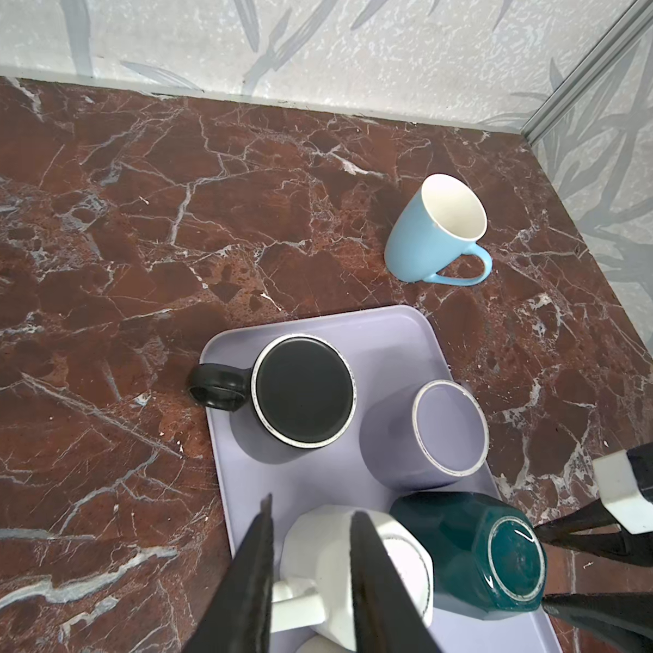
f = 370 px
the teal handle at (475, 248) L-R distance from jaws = 0.176 m to the right.
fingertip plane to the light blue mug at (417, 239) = 0.337 m.
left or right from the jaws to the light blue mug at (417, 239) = Right.
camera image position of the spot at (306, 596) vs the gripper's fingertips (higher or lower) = Lower.
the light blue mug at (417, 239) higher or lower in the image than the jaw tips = Higher.
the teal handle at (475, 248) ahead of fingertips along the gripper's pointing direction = 0.324 m.
